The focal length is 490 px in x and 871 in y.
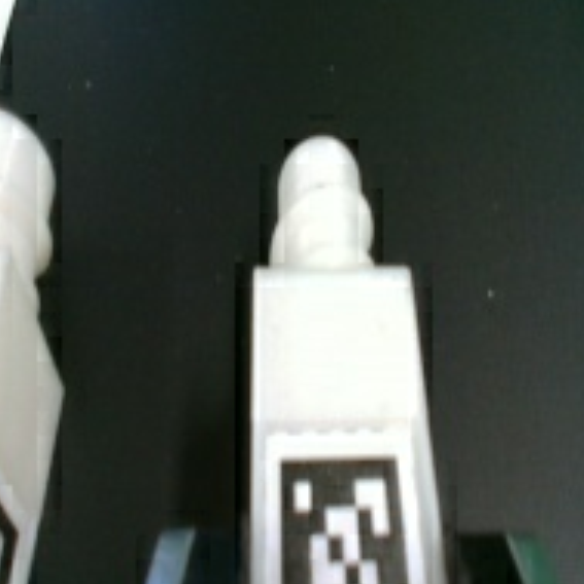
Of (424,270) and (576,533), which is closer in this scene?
(576,533)

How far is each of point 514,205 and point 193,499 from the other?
10.1cm

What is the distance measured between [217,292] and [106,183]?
37 millimetres

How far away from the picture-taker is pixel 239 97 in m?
0.15

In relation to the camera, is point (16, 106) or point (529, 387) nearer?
point (529, 387)

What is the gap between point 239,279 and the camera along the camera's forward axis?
0.13m

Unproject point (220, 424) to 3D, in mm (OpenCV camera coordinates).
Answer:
(-16, 17, 113)

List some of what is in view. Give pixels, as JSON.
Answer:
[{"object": "black-and-white tag", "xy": [347, 548]}, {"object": "leg", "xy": [347, 369]}]

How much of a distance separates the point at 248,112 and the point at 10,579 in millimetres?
90

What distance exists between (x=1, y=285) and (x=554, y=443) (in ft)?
0.39

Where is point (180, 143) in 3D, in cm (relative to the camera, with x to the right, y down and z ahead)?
(-3.2, -2.4, 14.2)

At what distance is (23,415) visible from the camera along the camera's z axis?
9.6 centimetres

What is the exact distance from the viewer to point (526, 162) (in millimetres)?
147

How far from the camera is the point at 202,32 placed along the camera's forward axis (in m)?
0.16

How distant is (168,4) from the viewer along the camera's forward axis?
16.2 centimetres

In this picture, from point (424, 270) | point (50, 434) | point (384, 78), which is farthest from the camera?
point (384, 78)

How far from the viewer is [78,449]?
0.361ft

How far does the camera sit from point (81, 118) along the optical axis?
0.471 ft
